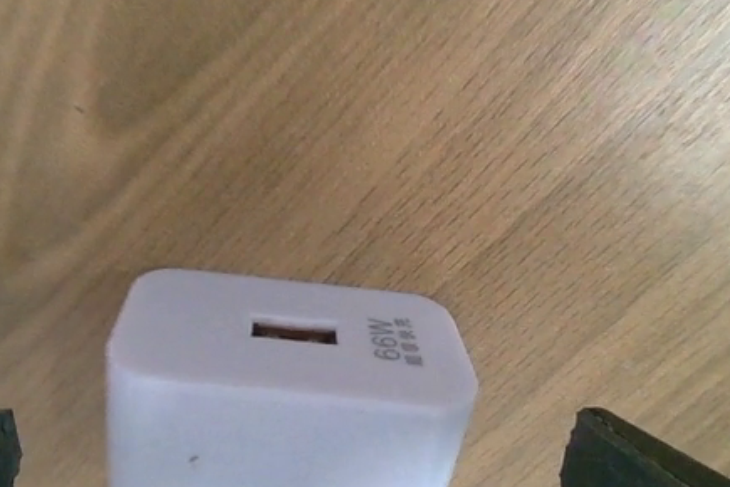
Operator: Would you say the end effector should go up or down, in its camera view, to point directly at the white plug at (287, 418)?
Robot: Up.
